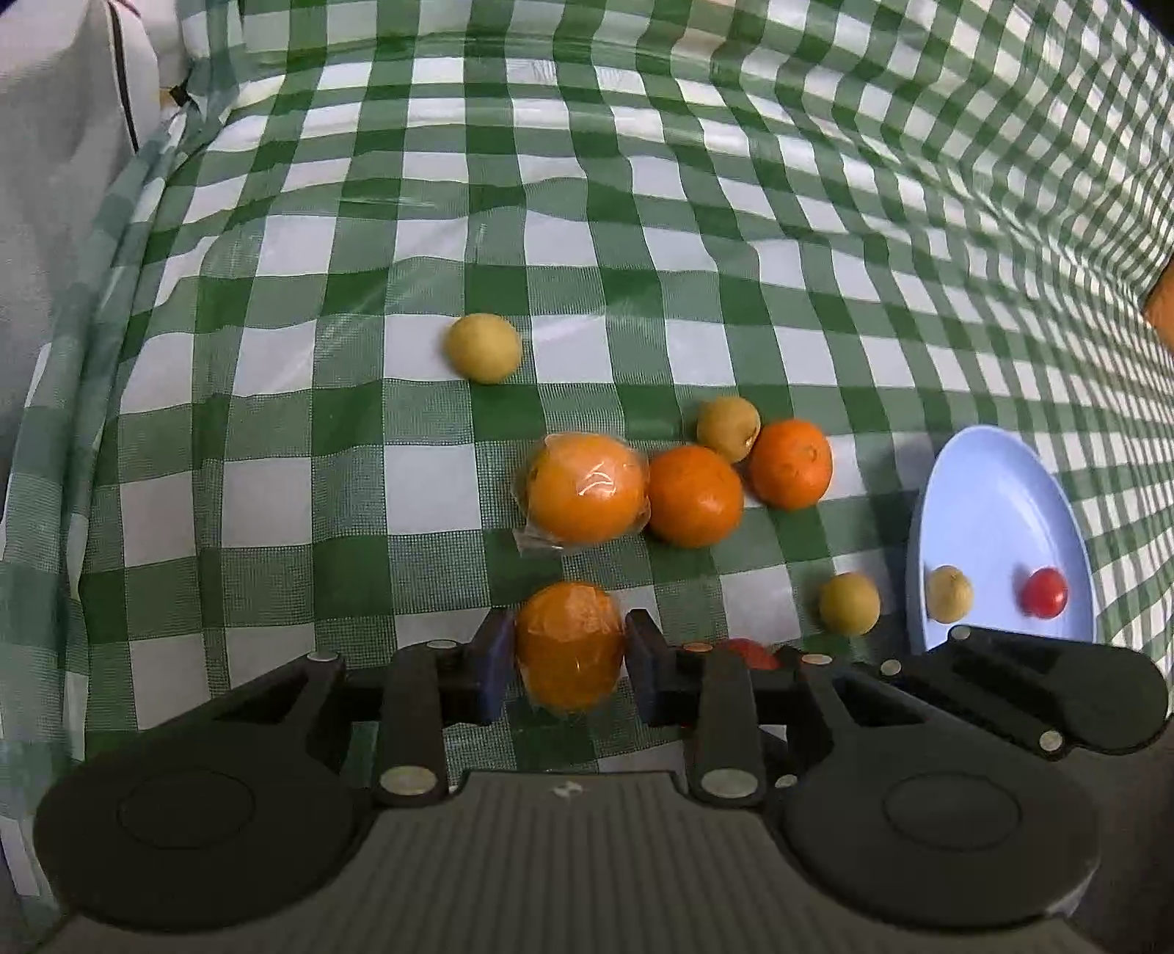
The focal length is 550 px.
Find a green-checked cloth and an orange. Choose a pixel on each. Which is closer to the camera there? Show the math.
Green-checked cloth: pixel (894, 223), depth: about 31.9 cm
Orange: pixel (695, 488), depth: about 18.5 cm
Depths: 18.5 < 31.9
Closer to the camera: orange
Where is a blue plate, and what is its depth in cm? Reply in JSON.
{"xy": [992, 514], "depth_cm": 24.6}
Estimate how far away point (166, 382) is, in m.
0.164
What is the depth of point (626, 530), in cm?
19.9
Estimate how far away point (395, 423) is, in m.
0.188
